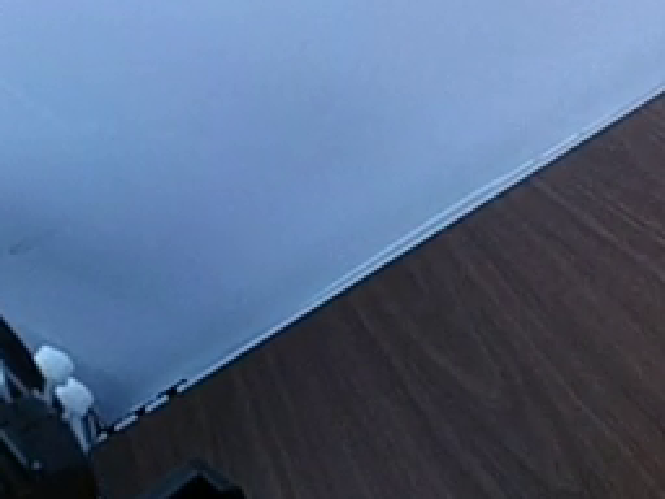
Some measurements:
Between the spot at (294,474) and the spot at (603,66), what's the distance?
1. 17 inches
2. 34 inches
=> 1. 17 inches
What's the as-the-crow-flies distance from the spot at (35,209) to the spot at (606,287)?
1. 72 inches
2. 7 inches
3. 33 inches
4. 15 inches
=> 4. 15 inches
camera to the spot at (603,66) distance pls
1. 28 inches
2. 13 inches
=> 1. 28 inches
